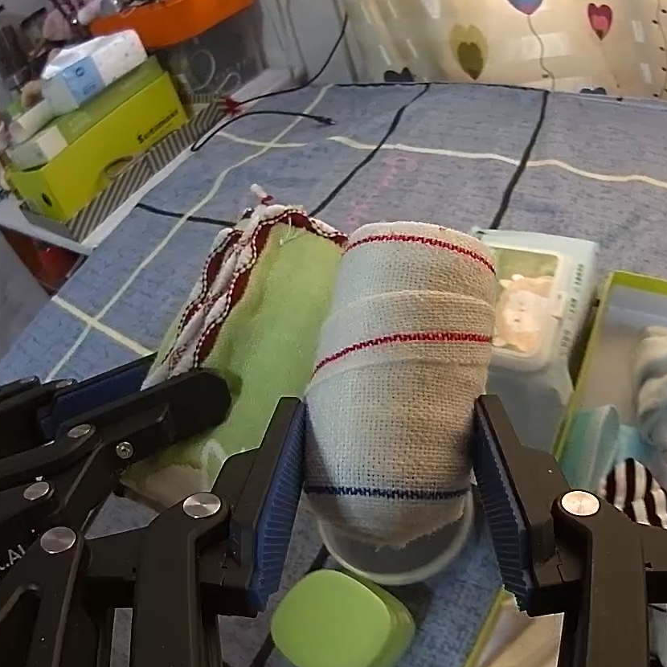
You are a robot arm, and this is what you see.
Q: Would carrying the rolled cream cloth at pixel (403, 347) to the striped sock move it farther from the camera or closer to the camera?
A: farther
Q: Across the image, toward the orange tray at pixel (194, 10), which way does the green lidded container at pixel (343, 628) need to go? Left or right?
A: left
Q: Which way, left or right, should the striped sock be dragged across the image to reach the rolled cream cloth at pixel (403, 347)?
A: left
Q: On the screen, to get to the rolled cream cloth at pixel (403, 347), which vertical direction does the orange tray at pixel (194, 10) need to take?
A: down
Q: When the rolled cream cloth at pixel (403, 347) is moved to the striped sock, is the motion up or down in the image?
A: down
